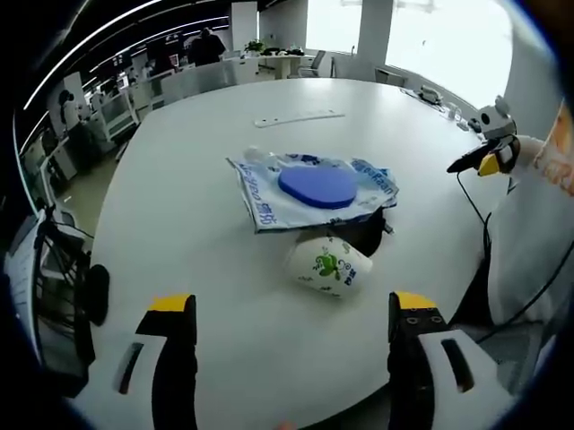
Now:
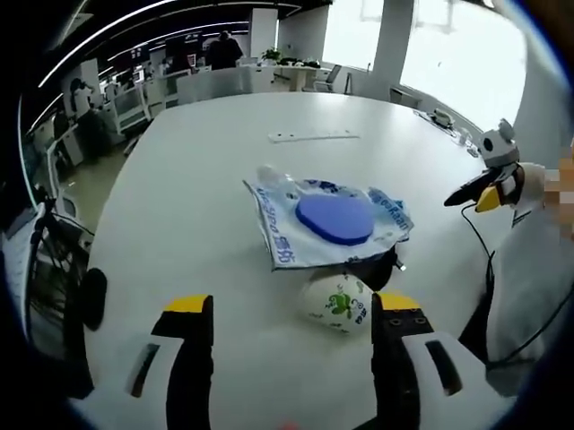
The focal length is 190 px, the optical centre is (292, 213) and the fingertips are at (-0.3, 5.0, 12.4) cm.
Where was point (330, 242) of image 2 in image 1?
[312, 206]
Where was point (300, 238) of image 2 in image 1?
[282, 204]
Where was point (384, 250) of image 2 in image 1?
[368, 212]
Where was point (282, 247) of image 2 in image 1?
[264, 212]
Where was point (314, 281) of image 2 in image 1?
[299, 244]
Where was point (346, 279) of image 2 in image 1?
[331, 241]
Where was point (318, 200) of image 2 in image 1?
[300, 171]
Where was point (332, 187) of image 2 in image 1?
[314, 160]
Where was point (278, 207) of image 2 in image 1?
[260, 179]
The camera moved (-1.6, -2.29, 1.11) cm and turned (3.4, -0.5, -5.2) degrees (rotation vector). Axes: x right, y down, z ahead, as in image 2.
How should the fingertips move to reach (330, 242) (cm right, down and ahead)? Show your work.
In image 1: (312, 206)
Lens distortion: small
Without the rotation = (312, 206) rotated by (-3.4, 0.5, 5.2) degrees = (314, 219)
Parallax in y = 219 - 242 = -23 px
Pixels from centre = 219 - 213 = 6 px
Depth = (focal length * move down - pixels from centre * move ahead) / parallax = (190 * (-2.29) - 6 * 1.11) / (-23) = (-435.1 - 6.66) / (-23) = -441.76 / (-23) = 19.2 cm
Right of the camera = (x - centre x) * depth / focal length = (330 - 292) * 19.2 / 190 = 3.8 cm
Down from the camera = (y - centre y) * depth / focal length = (242 - 213) * 19.2 / 190 = 2.9 cm
Offset = (right, down, depth) - fingertips = (3.8, 2.9, 19.2) - (-0.3, 5.0, 12.4) = (4.1, -2.1, 6.8) cm
If I closed now, would that point be between the fingertips? no
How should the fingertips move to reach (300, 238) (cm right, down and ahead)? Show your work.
In image 1: (282, 204)
Lens distortion: small
Without the rotation = (282, 204) rotated by (-3.4, 0.5, 5.2) degrees = (284, 214)
Parallax in y = 214 - 238 = -24 px
Pixels from centre = 214 - 213 = 1 px
Depth = (focal length * move down - pixels from centre * move ahead) / parallax = (190 * (-2.29) - 1 * 1.11) / (-24) = (-435.1 - 1.11) / (-24) = -436.21 / (-24) = 18.2 cm
Right of the camera = (x - centre x) * depth / focal length = (300 - 292) * 18.2 / 190 = 0.8 cm
Down from the camera = (y - centre y) * depth / focal length = (238 - 213) * 18.2 / 190 = 2.4 cm
Offset = (right, down, depth) - fingertips = (0.8, 2.4, 18.2) - (-0.3, 5.0, 12.4) = (1.1, -2.6, 5.8) cm
If I closed now, would that point be between the fingertips? no
